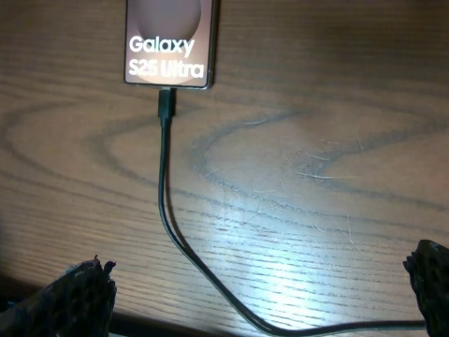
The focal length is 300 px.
in gripper frame, up/down to the phone at (171, 27) (inches)?
Answer: Up by 2.8 inches
How far do I shift left or right to line up with the phone at (171, 27) (inches)?
Answer: Left by 2.5 inches
The phone at (171, 27): still ahead of the fingertips after they advance 20 inches in the direction they face? Return a boolean.
Answer: False
